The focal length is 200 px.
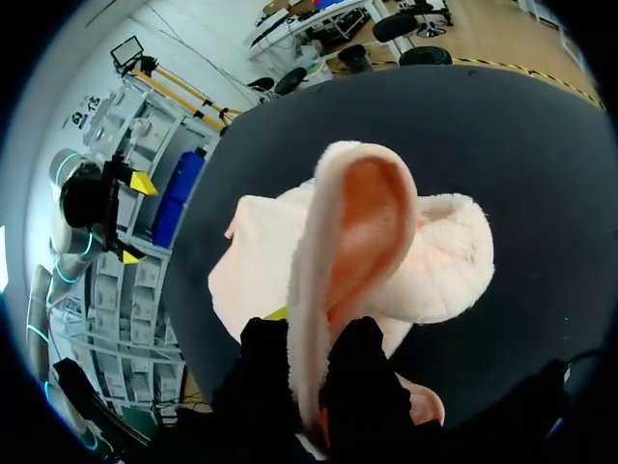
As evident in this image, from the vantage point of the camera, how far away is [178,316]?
41.8cm

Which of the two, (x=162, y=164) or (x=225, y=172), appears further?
(x=162, y=164)

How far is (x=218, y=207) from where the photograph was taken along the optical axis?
1.354 ft

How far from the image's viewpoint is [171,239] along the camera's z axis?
4.648ft

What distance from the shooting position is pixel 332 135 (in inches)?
10.28

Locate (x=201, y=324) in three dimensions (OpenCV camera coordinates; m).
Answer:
(-0.223, 0.187, 0.328)

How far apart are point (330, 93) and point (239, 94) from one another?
6.671ft

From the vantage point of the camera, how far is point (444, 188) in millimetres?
150

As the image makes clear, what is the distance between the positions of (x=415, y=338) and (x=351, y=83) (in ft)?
1.209

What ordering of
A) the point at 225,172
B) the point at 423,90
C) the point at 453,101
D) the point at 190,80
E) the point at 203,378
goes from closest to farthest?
the point at 453,101 < the point at 423,90 < the point at 203,378 < the point at 225,172 < the point at 190,80

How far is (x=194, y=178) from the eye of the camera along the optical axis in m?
1.416

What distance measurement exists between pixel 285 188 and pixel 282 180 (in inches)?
0.83

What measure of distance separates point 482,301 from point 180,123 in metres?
1.906

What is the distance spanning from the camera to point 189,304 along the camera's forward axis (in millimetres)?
382

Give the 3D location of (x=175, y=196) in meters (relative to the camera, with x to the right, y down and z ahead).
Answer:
(-1.113, -0.267, 1.347)

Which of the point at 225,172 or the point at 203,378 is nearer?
the point at 203,378

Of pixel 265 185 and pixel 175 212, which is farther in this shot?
pixel 175 212

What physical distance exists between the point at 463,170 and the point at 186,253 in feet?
1.941

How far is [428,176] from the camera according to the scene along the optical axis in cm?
16.2

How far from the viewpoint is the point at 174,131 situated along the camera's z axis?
121.0 cm

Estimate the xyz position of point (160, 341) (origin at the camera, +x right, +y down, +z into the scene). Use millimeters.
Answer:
(-1553, 1134, 1389)

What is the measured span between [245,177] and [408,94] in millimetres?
320

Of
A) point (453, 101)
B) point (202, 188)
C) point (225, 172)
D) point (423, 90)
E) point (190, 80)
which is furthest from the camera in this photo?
point (190, 80)
